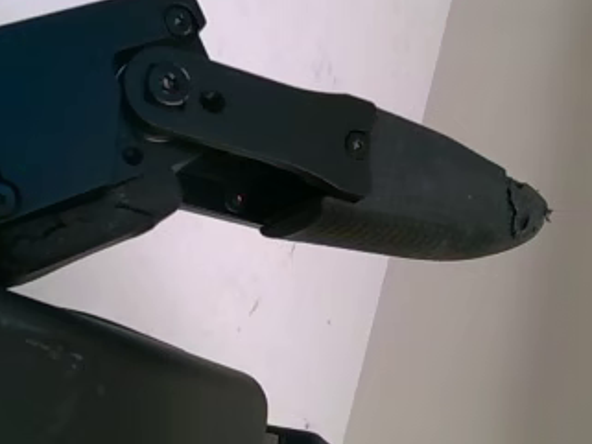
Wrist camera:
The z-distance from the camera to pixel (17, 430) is six centimetres.
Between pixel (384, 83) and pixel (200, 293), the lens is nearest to pixel (200, 293).
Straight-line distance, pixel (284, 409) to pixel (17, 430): thirty-seven centimetres.
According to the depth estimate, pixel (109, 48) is eight centimetres from the camera.
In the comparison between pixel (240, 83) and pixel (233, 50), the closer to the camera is pixel (240, 83).
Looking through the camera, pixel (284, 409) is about forty-two centimetres away.
